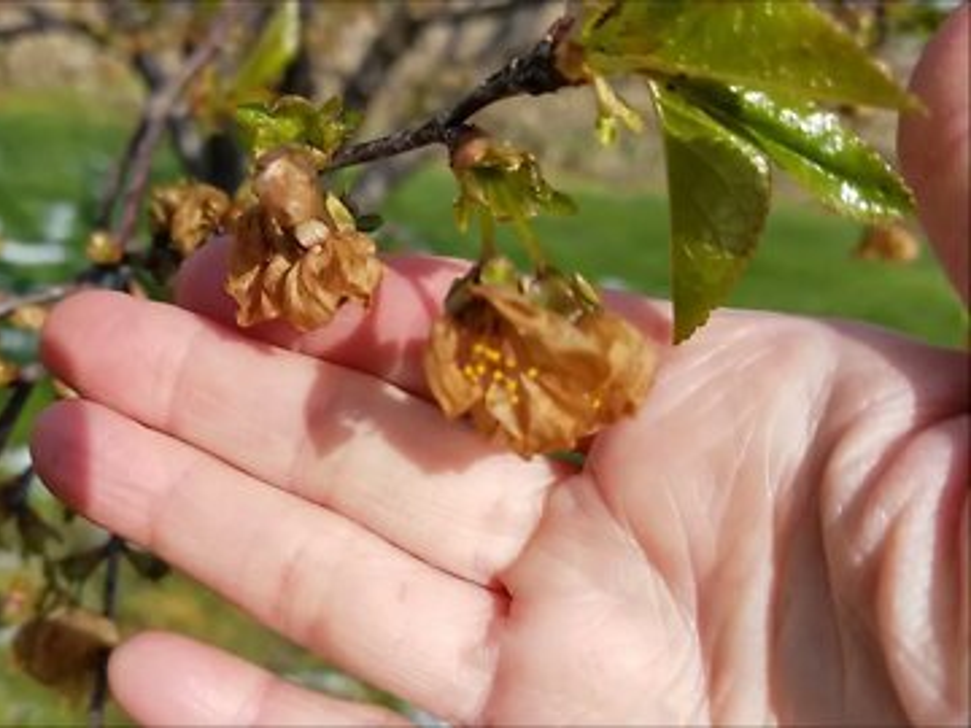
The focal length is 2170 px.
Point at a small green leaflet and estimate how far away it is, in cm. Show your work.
Location: (708, 208)
Edges: (702, 111), (705, 322)
Size in the image = sqrt((705 - 702)^2 + (322 - 111)^2) = 211 px
Actual size ≈ 2.8 cm
Depth = focal length * actual size / size in the image = 2170 * 2.8 / 211 = 28.8 cm
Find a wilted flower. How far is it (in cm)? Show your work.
Location: (535, 359)
Edges: (432, 330), (645, 389)
Size in the image = sqrt((645 - 432)^2 + (389 - 330)^2) = 221 px
Actual size ≈ 3.1 cm
Depth = focal length * actual size / size in the image = 2170 * 3.1 / 221 = 30.4 cm
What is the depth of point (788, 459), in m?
0.365
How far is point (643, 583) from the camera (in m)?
0.380
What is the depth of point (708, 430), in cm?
37.6
